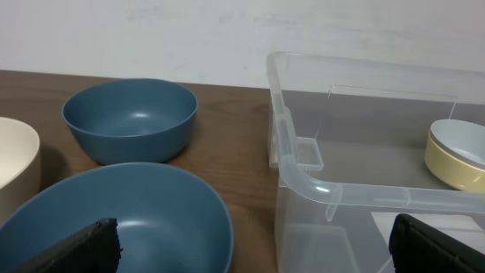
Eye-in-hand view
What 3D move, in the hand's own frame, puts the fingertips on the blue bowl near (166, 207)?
You'd move 0.083 m left, 0.123 m down and 0.152 m forward.

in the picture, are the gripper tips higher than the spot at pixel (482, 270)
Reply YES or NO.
YES.

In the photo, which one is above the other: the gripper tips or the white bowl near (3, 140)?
In the photo, the white bowl near (3, 140) is above the gripper tips.

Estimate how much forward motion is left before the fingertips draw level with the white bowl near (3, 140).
Estimated 0.217 m.

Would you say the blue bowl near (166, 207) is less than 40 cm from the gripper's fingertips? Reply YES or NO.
YES

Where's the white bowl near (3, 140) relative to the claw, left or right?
Left.

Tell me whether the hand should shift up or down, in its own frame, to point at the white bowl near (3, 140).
The gripper should go down.

